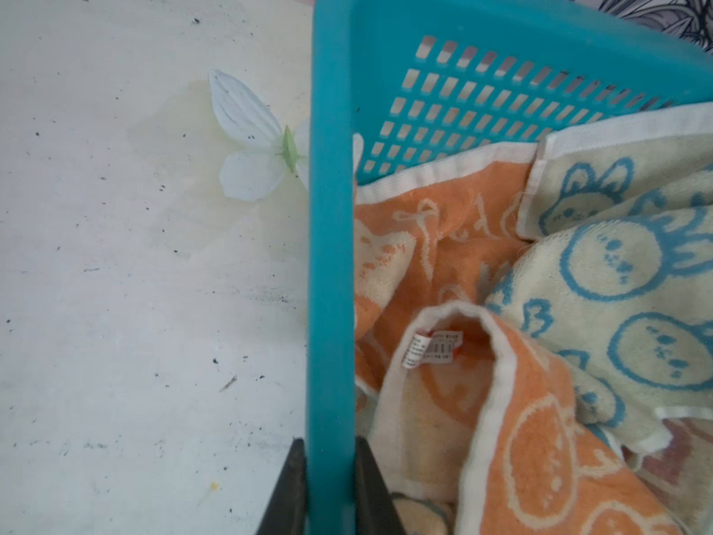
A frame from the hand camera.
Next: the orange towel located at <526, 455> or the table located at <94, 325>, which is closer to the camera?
The orange towel.
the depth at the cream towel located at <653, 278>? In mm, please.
Around 157 mm.
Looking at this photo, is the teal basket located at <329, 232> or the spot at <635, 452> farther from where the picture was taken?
The spot at <635, 452>.
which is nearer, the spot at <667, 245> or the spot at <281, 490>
The spot at <281, 490>.
